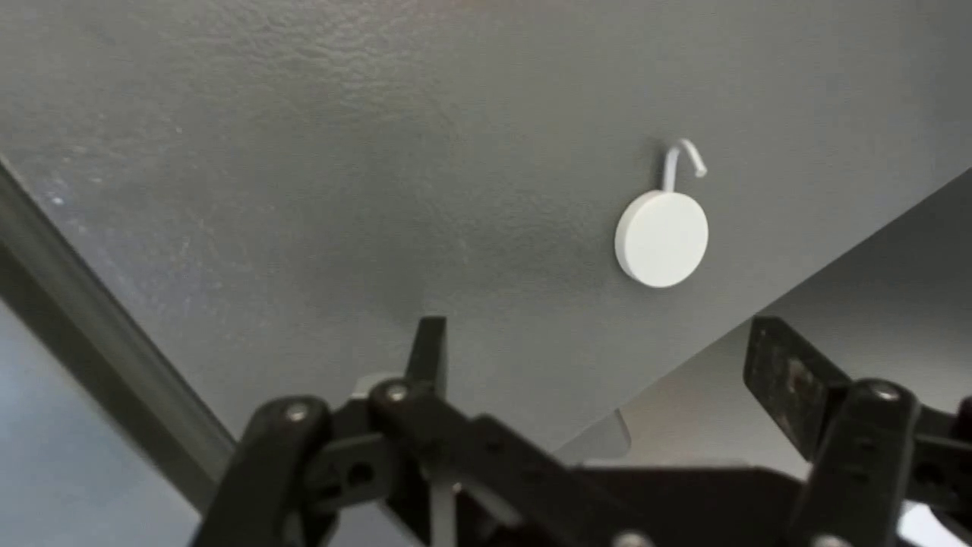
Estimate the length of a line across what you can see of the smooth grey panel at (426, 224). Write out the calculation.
Real size ~ 28.9 cm
Endpoints: (55, 224), (885, 224)
Size in the image = 885 - 55 = 830 px
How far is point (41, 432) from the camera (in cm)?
15.1
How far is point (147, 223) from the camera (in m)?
0.149
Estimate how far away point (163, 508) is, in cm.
16.8
